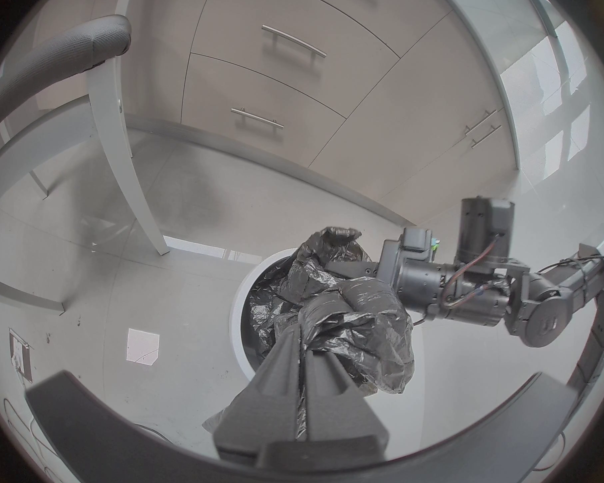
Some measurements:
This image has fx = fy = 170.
Prompt: Relative to the camera, is pixel 410,194 farther off than pixel 174,213? Return a boolean.
Response: True

Prompt: Relative to the camera, is pixel 446,158 farther off than pixel 311,114? Return a boolean.
Response: True

Prompt: Relative to the camera, is pixel 159,263 farther off than pixel 188,145? Return a boolean.
Response: False

Prompt: If you measured straight from pixel 188,145 to pixel 446,158 with a ruler, what would you get? Answer in cm.
Response: About 96.6 centimeters.

Prompt: What distance separates pixel 147,191 from the camera? Answer in cm.
Response: About 38.4 centimeters.

Prompt: Distance between pixel 159,263 and pixel 174,213 please
Answer in cm.
Response: About 14.9 centimeters.

